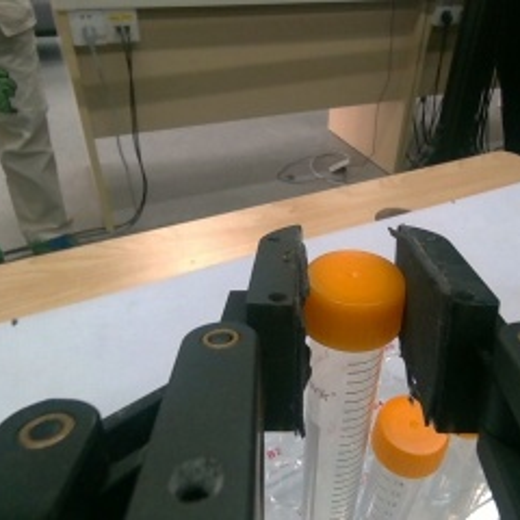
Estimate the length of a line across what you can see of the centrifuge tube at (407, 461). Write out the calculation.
True size ≈ 1.8 cm
Endpoints: (376, 456), (438, 467)
Size in pixels = √((438 - 376)² + (467 - 456)²) = 63 px
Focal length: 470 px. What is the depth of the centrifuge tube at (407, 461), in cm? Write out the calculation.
Depth = focal length · true size / size in pixels = 470 · 1.8 / 63 = 13.4 cm
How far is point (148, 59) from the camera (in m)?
1.337
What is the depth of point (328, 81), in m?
1.619
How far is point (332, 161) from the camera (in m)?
2.125
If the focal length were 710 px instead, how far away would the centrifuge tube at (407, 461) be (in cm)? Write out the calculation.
Depth = focal length · true size / size in pixels = 710 · 1.8 / 63 = 20.3 cm
